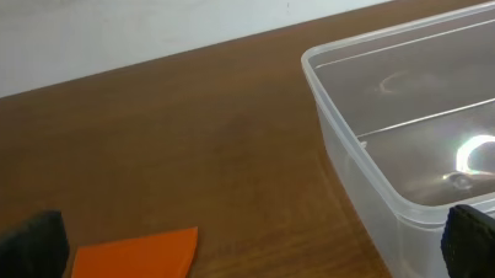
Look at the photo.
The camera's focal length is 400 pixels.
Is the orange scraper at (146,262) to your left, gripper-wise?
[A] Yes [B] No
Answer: A
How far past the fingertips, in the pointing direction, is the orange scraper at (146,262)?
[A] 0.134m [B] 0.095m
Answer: A
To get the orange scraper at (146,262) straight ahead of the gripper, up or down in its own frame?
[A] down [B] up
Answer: A
